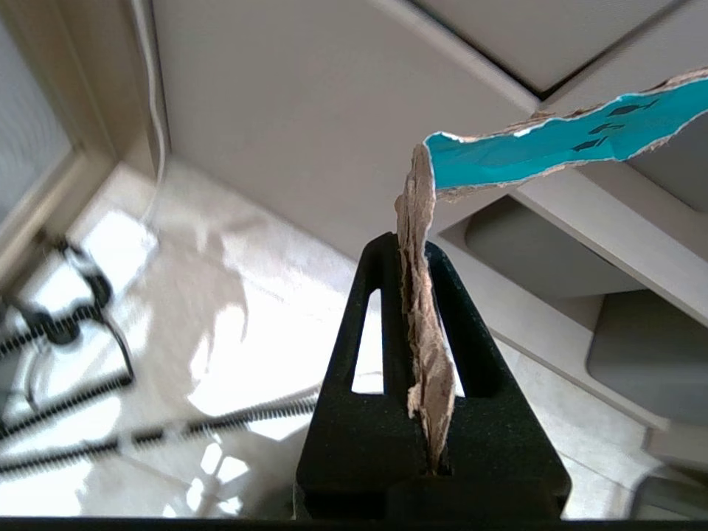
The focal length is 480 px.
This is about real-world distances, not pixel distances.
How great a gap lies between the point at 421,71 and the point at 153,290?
628 millimetres

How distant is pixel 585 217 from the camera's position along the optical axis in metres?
0.55

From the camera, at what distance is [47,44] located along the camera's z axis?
0.49m

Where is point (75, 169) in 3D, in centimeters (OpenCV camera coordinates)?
(-43.9, -15.0, 75.7)

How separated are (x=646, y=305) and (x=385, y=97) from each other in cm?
73.9

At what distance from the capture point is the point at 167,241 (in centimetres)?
85.9

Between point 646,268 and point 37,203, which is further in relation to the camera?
point 37,203

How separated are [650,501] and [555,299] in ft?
1.51

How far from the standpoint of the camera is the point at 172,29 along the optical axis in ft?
1.68

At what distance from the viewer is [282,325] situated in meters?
0.87

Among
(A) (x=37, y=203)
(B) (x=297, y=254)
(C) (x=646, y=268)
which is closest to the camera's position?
(C) (x=646, y=268)

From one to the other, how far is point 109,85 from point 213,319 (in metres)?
0.40

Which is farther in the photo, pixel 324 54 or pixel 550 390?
pixel 550 390

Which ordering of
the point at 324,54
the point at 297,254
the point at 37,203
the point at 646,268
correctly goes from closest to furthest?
the point at 324,54, the point at 646,268, the point at 37,203, the point at 297,254

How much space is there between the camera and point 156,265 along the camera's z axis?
33.30 inches

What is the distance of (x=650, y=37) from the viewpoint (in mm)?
298

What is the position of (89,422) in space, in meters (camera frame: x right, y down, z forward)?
(-0.424, 0.251, 0.764)

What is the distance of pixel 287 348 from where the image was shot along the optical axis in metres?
0.86

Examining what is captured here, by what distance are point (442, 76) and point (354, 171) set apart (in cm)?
22.4

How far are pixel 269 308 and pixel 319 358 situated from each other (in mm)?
127

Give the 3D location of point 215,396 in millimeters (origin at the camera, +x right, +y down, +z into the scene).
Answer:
(-235, 222, 814)

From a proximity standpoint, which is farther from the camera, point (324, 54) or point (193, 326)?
point (193, 326)

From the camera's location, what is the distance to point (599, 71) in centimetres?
33.5
